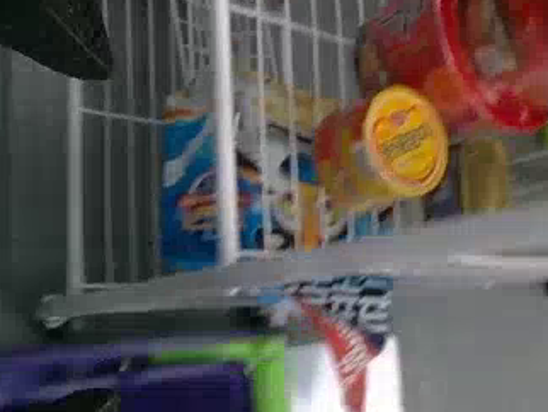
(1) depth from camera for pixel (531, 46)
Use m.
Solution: Approx. 0.383 m
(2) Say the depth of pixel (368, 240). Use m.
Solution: Approx. 0.311 m
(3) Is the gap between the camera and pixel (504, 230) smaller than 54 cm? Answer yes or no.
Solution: Yes
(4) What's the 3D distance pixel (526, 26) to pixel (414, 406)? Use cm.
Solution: Approx. 78.2 cm
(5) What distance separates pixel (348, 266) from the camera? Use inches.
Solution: Approx. 12.7 in
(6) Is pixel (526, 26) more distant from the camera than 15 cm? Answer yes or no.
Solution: Yes
